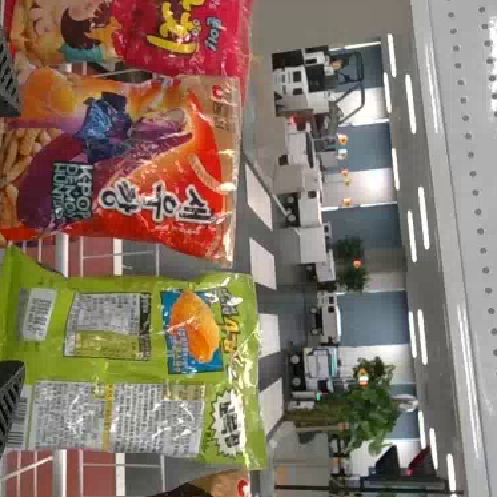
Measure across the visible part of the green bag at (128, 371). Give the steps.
True size ≈ 13.1 cm
Edges: (122, 450), (137, 277)
Size in the image = √((137 − 122)² + (450 − 277)²) = 174 px
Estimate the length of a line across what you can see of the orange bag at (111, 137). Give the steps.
True size ≈ 13.0 cm
Edges: (105, 235), (115, 82)
Size in the image = √((115 − 105)² + (235 − 82)²) = 153 px
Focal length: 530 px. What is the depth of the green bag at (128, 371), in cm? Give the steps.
Depth = focal length × true size / size in the image = 530 × 13.1 / 174 = 39.9 cm
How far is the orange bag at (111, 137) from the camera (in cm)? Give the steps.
Depth = focal length × true size / size in the image = 530 × 13.0 / 153 = 45.0 cm
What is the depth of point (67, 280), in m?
0.414
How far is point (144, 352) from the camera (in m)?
0.403
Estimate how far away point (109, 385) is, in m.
0.389
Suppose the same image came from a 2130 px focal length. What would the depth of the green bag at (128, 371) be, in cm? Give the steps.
Depth = focal length × true size / size in the image = 2130 × 13.1 / 174 = 160.4 cm
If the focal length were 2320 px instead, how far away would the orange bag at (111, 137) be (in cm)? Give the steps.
Depth = focal length × true size / size in the image = 2320 × 13.0 / 153 = 197.1 cm
